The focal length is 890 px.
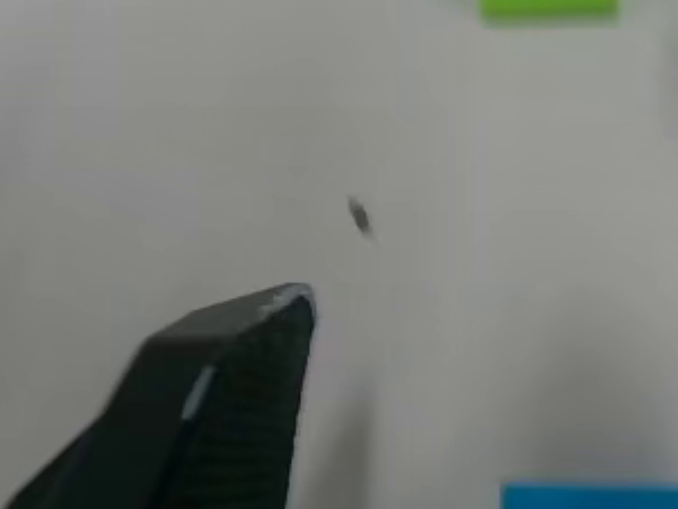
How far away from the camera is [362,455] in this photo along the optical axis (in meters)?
0.134

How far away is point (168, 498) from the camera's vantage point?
66 mm

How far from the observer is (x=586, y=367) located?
135 millimetres

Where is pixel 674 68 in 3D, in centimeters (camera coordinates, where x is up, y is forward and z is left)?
(3.8, 17.4, -6.9)

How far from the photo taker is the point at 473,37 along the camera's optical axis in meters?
0.192

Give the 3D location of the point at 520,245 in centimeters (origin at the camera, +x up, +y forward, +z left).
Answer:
(0.2, 15.3, -3.2)

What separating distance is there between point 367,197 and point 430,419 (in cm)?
4.9

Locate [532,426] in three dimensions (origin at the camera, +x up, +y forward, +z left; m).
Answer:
(-0.026, 0.131, -0.029)

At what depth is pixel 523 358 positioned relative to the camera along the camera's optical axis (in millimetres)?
139

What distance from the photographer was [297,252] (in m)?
0.161

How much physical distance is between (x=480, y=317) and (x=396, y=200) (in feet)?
0.104

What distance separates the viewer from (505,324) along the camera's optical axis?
14.3cm

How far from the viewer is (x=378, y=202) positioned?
166 mm

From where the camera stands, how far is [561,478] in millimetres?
125
